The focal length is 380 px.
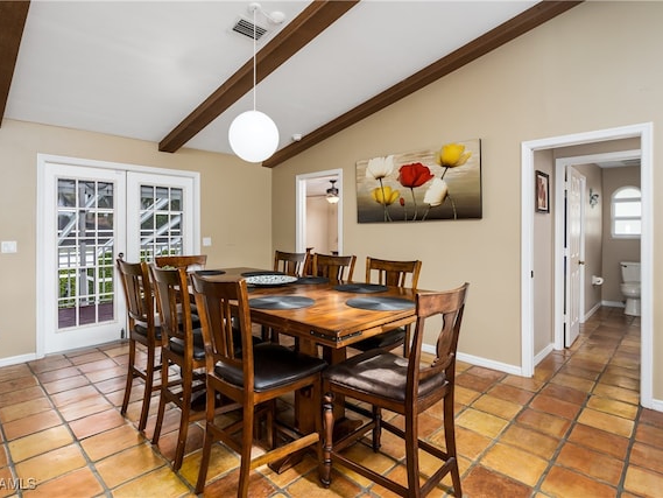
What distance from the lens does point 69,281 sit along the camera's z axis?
12.8 ft

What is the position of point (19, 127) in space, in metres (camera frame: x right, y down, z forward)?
(-2.91, -1.13, 3.48)

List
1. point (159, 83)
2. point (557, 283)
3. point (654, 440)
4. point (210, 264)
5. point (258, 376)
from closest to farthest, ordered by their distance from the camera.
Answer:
point (258, 376) < point (654, 440) < point (159, 83) < point (557, 283) < point (210, 264)

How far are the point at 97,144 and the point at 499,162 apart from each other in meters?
4.02

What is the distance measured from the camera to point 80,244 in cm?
395

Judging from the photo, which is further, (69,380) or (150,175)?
(150,175)

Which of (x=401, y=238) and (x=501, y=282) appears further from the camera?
(x=401, y=238)

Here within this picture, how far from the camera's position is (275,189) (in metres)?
5.54

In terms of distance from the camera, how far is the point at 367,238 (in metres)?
4.37

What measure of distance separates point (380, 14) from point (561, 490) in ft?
10.3

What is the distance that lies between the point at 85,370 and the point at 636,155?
5.47 metres

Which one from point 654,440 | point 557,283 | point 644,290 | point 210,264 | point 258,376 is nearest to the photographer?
point 258,376

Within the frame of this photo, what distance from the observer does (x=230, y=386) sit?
1704mm

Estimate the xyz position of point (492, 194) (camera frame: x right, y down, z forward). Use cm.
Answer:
(144, -49, 339)

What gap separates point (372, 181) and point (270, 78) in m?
1.50

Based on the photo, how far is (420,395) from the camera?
1580 mm

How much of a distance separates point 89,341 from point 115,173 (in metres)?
1.84

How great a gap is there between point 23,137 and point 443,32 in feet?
12.7

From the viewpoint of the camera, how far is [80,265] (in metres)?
3.96

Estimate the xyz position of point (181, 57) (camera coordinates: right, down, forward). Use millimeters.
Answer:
(-1193, -1517, 2979)

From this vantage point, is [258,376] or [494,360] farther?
[494,360]

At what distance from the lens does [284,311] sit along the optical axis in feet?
5.94

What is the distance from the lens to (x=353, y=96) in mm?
3945
